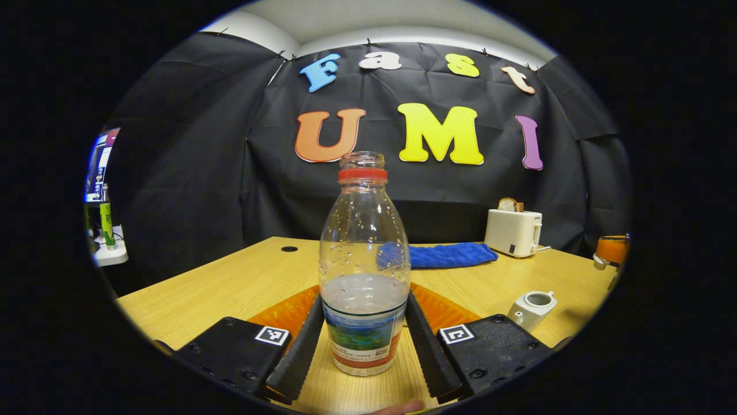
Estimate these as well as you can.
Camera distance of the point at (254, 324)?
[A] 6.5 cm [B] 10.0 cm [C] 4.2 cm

A

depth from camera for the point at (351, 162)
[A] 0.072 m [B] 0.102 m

B

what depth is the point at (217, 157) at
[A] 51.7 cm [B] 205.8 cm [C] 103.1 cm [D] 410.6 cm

A

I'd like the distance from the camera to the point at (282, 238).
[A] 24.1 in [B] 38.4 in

A

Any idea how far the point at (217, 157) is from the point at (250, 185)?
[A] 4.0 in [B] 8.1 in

B

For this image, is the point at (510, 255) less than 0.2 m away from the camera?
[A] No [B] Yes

A

